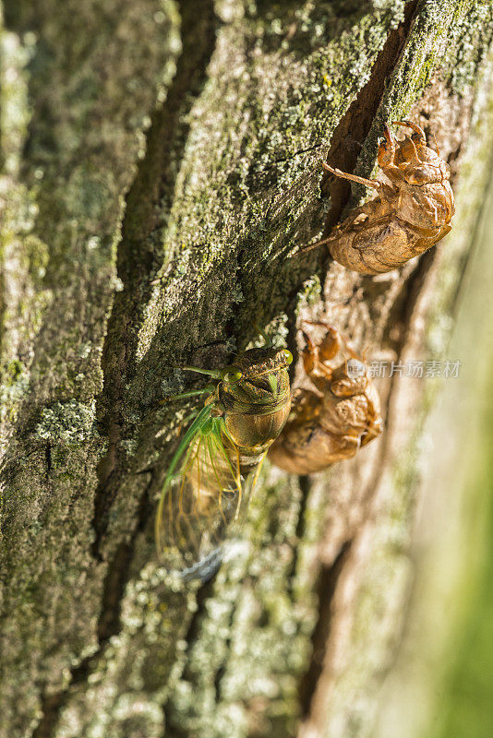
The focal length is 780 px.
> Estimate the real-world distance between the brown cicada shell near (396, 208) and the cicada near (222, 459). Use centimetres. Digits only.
5.7
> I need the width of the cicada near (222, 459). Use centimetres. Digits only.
1.6
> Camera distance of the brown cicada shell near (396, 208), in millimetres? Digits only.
133
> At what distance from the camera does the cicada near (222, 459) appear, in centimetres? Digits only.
15.1
